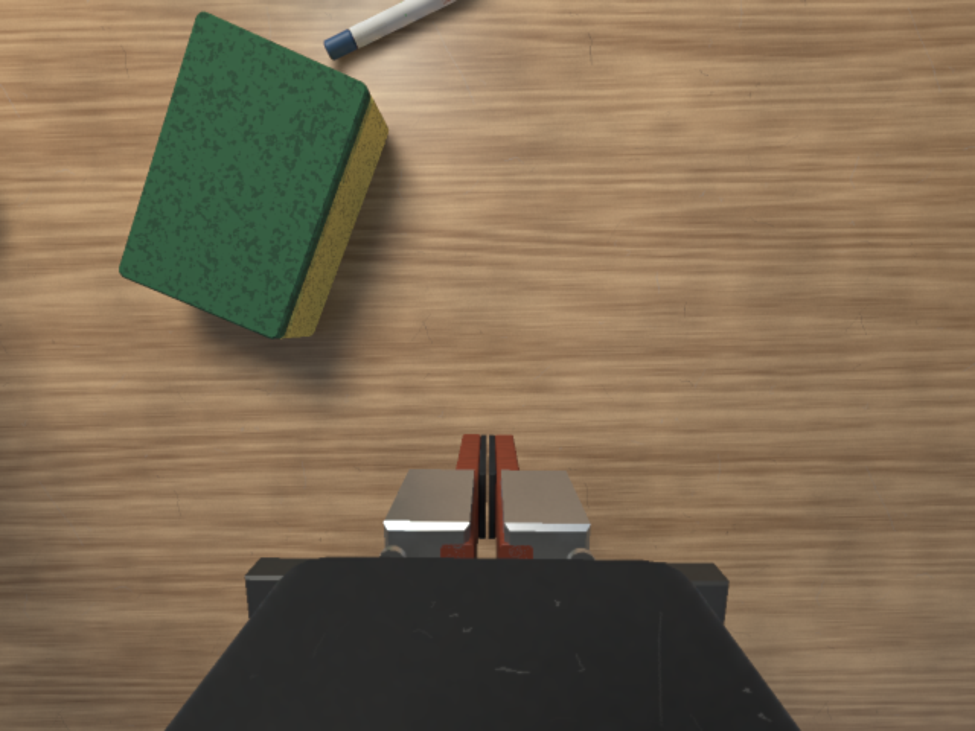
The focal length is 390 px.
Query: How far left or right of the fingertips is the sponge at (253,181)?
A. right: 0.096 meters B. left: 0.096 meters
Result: B
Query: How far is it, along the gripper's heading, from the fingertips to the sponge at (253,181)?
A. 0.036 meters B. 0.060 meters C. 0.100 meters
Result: A
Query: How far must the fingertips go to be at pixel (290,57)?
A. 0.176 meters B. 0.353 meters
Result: A
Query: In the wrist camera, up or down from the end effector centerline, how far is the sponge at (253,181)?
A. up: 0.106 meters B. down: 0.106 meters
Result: A
